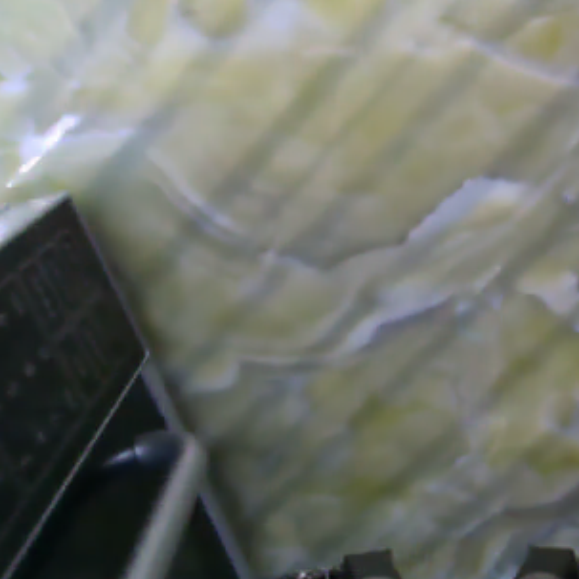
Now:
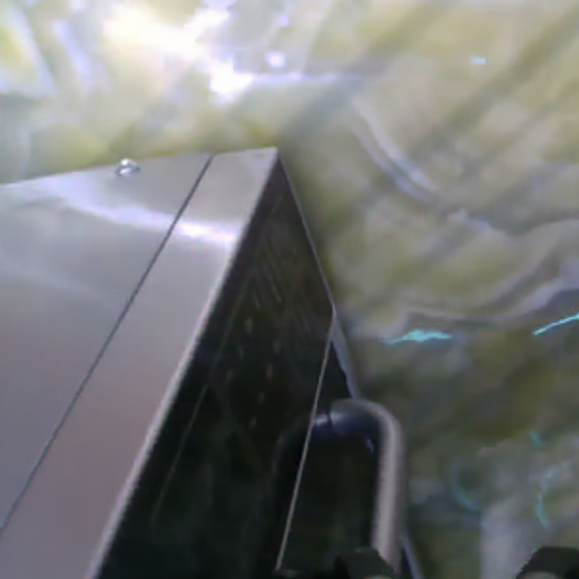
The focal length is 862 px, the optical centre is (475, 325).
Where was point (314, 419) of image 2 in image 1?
[108, 443]
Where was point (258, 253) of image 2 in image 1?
[26, 266]
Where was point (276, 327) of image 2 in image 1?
[46, 336]
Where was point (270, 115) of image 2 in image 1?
[73, 173]
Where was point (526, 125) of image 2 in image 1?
[314, 161]
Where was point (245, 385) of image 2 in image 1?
out of view
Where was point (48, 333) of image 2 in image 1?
out of view
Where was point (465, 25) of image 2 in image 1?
[240, 73]
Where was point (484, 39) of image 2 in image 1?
[260, 83]
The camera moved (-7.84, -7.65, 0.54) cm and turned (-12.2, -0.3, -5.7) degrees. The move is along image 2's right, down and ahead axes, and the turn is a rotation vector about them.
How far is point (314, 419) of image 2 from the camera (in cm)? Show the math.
Match in image 1: (108, 443)
Lens distortion: small
Corrected for the turn = (108, 443) rotated by (12.2, 0.3, 5.7) degrees = (113, 222)
Disparity in x = 113 - 314 = -201 px
Pixels from centre = 113 - 475 = -362 px
Depth = (focal length * move right - pixels from centre * move ahead) / disparity = (862 * (-7.84) - (-362) * 0.54) / (-201) = (-6758.08 - (-195.48)) / (-201) = -6562.6 / (-201) = 32.6 cm
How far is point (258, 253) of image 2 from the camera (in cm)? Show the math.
Match in image 1: (26, 266)
Lens distortion: small
Corrected for the turn = (26, 266) rotated by (12.2, 0.3, 5.7) degrees = (30, 30)
Disparity in x = 30 - 258 = -228 px
Pixels from centre = 30 - 475 = -445 px
Depth = (focal length * move right - pixels from centre * move ahead) / disparity = (862 * (-7.84) - (-445) * 0.54) / (-228) = (-6758.08 - (-240.3)) / (-228) = -6517.78 / (-228) = 28.6 cm
